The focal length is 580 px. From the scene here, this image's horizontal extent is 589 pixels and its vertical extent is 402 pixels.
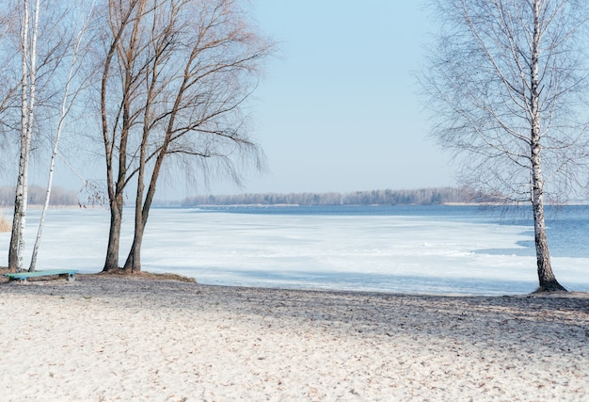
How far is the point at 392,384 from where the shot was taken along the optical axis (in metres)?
5.49

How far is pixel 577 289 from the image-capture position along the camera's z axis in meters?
15.1

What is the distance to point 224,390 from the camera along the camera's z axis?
532 centimetres

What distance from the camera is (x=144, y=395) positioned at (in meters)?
5.16

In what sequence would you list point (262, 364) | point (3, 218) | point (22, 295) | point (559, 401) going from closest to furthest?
point (559, 401) → point (262, 364) → point (22, 295) → point (3, 218)

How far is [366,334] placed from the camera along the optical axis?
7500mm

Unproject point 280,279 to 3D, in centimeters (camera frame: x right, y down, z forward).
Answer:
(-40, 230, 1700)

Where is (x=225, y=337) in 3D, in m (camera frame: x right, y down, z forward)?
(-0.87, 1.72, 7.25)

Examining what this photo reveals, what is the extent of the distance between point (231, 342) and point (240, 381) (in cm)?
147

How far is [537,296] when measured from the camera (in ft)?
36.9

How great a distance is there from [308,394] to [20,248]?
31.5ft

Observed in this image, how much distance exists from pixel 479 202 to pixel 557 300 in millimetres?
2658

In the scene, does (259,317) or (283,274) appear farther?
(283,274)

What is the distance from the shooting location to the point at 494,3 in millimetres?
11648

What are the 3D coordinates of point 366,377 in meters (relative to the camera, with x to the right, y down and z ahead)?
(0.71, 1.75, 5.68)

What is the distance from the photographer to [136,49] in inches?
591

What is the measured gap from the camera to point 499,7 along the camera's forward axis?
1155 cm

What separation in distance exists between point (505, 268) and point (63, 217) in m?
60.0

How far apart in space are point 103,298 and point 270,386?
18.7ft

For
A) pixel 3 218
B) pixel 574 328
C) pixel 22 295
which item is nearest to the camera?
pixel 574 328

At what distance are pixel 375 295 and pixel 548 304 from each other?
3.20m

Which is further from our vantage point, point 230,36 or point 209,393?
point 230,36

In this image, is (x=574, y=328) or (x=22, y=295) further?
(x=22, y=295)
